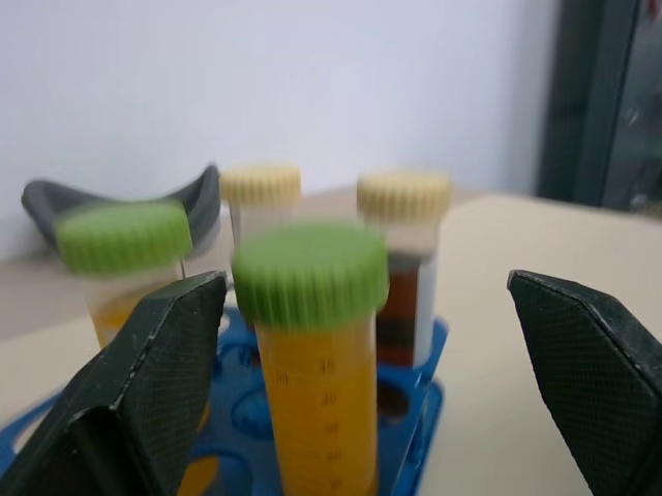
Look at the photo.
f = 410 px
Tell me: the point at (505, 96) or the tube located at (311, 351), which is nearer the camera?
tube located at (311, 351)
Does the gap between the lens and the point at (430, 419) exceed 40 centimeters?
Nope.
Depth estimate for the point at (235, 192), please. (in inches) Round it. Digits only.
7
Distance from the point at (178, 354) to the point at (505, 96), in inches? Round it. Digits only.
39
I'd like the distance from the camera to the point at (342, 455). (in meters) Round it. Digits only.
0.10
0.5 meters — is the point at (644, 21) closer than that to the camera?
Nope.
